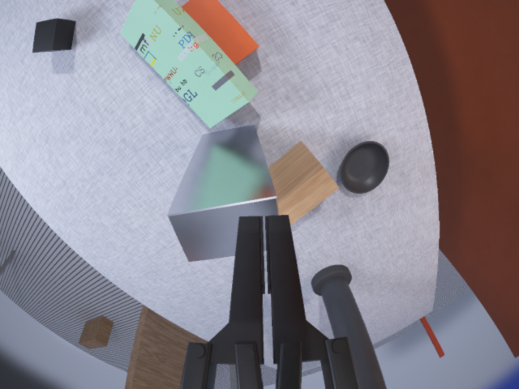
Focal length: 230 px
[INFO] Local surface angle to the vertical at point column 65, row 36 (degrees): 0
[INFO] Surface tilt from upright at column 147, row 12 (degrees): 55
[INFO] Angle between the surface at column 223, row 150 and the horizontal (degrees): 90
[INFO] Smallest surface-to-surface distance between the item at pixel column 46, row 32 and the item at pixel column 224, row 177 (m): 0.24
